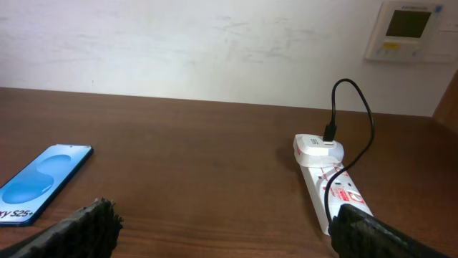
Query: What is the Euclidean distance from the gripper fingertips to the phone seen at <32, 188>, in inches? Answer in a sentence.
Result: Measured at the fingertips, my distance to the phone seen at <32, 188> is 13.3 inches.
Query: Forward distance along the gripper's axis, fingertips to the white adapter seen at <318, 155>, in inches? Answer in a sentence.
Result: In the pointing direction, the distance still to close between the jaws and the white adapter seen at <318, 155> is 9.0 inches.
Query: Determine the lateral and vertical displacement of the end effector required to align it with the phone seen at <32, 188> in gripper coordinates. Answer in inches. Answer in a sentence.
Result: In the gripper's own frame, pointing the fingers straight at the phone seen at <32, 188> calls for a shift of 10.2 inches to the left and 5.1 inches down.
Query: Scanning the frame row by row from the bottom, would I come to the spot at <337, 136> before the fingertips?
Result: No.
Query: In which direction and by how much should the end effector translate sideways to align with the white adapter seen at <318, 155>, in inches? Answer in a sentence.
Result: Lining my fingers up with the white adapter seen at <318, 155> takes a sideways move of 5.4 inches to the right.
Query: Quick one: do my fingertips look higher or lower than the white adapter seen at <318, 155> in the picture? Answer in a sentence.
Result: The fingertips are lower in the picture.
